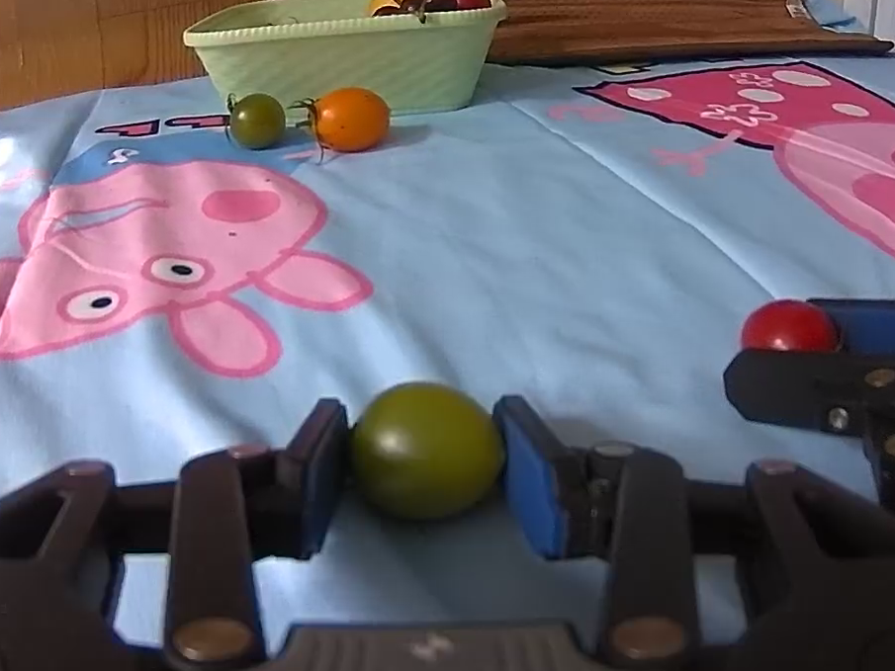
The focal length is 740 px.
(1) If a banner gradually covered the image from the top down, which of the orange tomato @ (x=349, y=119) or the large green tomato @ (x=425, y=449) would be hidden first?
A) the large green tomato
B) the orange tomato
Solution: B)
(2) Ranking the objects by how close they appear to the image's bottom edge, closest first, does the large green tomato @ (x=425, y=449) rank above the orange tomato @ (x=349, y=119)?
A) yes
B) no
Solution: A)
